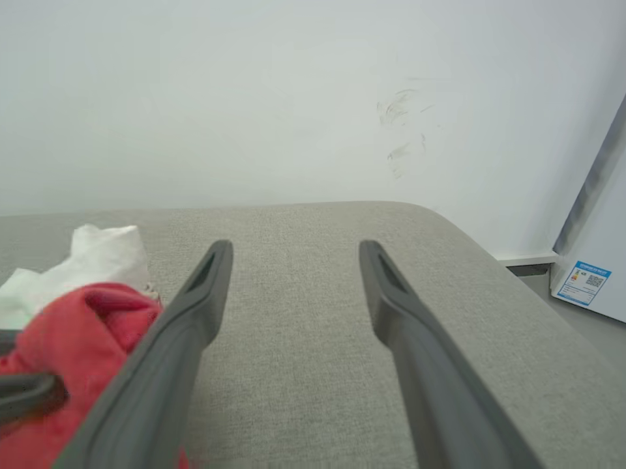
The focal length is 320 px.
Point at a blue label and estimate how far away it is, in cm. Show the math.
Pixel: (583, 283)
Opposite edges: (567, 301), (592, 265)
Apparent span = √((592 - 567)² + (301 - 265)²) = 44 px
Physical span ≈ 11.3 cm
Depth = focal length × physical span / apparent span = 320 × 11.3 / 44 = 82.2 cm
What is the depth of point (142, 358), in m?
0.067
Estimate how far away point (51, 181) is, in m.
0.601
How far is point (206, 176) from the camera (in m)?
0.639
